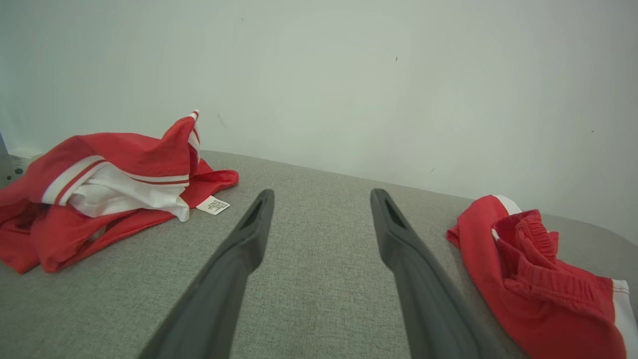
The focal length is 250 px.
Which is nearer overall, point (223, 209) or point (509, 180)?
point (223, 209)

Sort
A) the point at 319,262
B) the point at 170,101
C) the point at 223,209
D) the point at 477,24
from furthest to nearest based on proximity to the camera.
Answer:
the point at 170,101 → the point at 477,24 → the point at 223,209 → the point at 319,262

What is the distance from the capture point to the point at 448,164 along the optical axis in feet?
2.026

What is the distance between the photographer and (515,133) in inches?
22.89

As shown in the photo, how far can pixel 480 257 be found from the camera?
0.833 ft

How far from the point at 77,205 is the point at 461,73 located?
68.2 cm

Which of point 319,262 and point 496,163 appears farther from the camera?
point 496,163

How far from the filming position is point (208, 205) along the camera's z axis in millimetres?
293

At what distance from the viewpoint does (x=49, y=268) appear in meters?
0.188

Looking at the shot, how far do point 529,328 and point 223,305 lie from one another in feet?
0.856

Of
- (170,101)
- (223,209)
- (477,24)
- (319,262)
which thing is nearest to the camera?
(319,262)

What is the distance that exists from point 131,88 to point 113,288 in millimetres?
564

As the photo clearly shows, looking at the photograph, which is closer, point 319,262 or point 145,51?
point 319,262

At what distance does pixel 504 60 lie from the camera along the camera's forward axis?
0.525 meters

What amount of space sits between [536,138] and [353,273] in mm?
641

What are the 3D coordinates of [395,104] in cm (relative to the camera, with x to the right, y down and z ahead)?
(18.5, -15.5, 56.8)

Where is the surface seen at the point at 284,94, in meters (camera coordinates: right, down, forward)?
(-0.074, -0.179, 0.571)

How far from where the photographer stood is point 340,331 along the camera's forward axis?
0.190 metres

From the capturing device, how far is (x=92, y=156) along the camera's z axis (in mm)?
220

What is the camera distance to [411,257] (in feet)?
0.231

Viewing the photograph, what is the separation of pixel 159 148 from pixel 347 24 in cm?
46.5

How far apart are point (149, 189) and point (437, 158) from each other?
60.4 cm

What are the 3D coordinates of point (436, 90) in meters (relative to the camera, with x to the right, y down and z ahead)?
(0.277, -0.185, 0.554)
